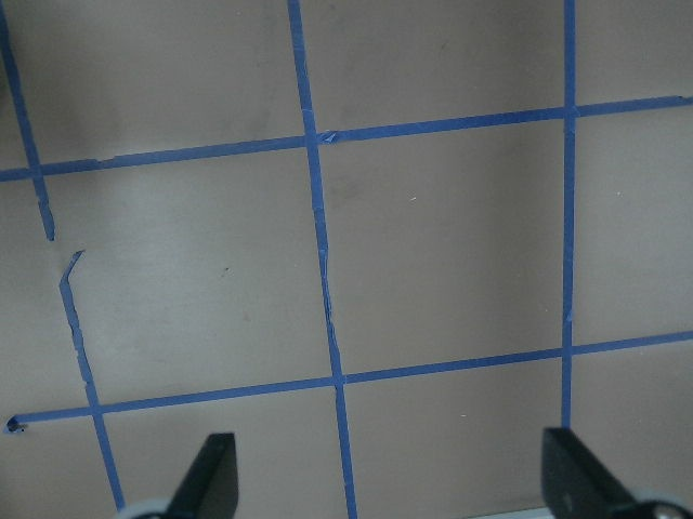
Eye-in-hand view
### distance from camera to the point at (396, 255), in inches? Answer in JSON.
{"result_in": 19.0}

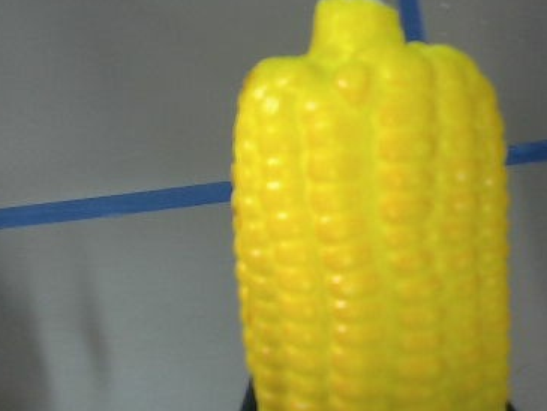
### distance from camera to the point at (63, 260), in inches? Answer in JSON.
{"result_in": 13.6}

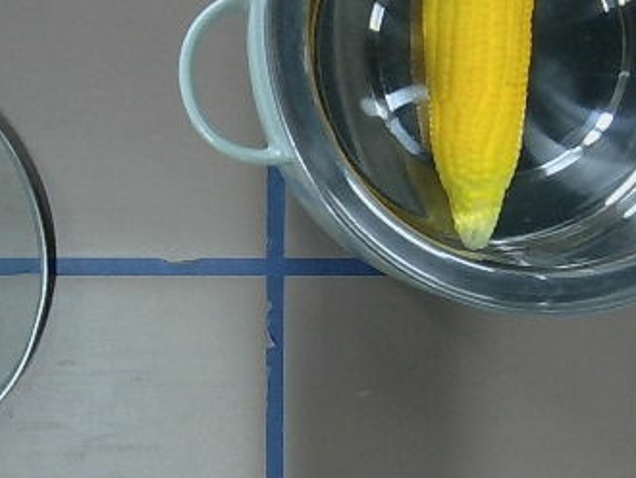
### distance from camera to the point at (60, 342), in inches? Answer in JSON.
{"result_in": 19.7}

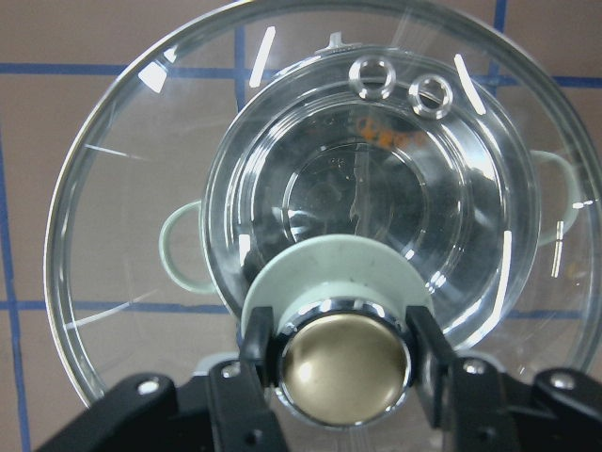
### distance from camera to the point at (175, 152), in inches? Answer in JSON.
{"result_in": 16.9}

